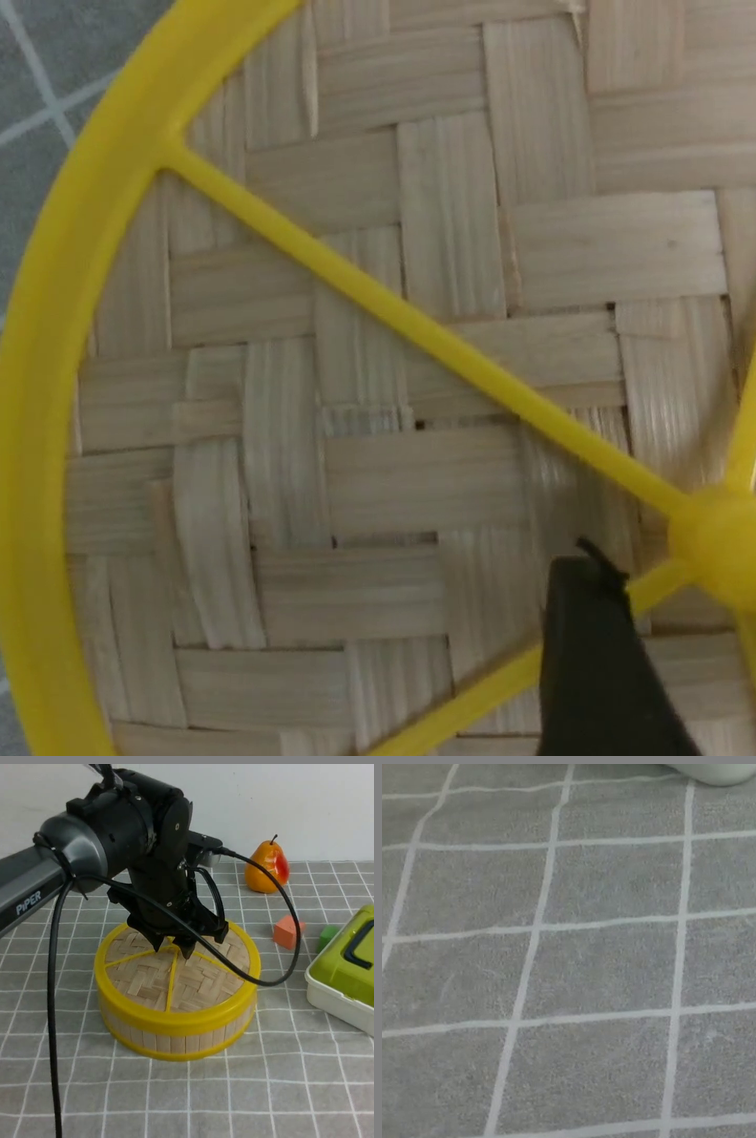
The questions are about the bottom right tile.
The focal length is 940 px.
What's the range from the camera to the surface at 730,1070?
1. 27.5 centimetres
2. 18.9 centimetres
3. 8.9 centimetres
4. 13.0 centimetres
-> 1
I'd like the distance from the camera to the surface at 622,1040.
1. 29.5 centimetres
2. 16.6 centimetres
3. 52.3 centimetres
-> 1
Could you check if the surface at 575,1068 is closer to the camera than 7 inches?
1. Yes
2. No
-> 2
